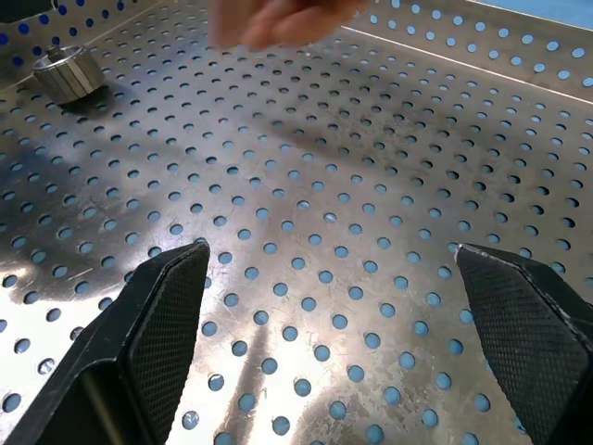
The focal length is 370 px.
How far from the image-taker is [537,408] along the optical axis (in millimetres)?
66

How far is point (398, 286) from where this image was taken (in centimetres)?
16.2

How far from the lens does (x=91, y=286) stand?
0.163 metres

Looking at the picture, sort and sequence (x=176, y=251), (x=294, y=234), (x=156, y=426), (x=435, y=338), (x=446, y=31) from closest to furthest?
(x=156, y=426) → (x=176, y=251) → (x=435, y=338) → (x=294, y=234) → (x=446, y=31)

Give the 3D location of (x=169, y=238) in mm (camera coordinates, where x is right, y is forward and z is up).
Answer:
(-59, 178, -8)

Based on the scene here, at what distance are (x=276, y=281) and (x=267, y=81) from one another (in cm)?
15.2

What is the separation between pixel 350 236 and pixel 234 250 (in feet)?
0.185

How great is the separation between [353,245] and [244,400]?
8.3 centimetres

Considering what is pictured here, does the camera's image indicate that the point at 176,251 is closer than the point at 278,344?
Yes

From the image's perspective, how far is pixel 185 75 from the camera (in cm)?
25.6

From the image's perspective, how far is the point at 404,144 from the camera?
0.213 m

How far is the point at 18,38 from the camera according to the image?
0.241 m

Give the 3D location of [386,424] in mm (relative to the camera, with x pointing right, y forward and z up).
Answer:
(36, 131, -74)

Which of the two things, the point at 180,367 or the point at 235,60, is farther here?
the point at 235,60

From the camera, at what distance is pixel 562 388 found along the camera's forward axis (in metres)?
0.061

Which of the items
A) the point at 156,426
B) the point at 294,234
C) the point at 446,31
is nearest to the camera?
the point at 156,426

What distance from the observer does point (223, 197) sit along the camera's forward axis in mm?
192

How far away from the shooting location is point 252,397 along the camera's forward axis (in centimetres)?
13.7

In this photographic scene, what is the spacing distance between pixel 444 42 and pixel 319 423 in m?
0.259

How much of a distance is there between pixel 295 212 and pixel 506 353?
122 millimetres

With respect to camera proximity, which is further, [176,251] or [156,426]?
[176,251]

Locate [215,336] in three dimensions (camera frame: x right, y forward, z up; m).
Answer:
(-0.031, 0.151, -0.047)

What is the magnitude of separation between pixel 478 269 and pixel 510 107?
19.0 cm
